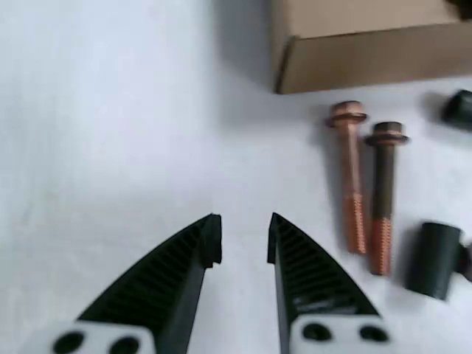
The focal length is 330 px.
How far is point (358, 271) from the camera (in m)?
0.166
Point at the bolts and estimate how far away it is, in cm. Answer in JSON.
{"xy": [351, 177], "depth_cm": 16.6}
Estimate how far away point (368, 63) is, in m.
0.160
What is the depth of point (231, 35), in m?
0.195
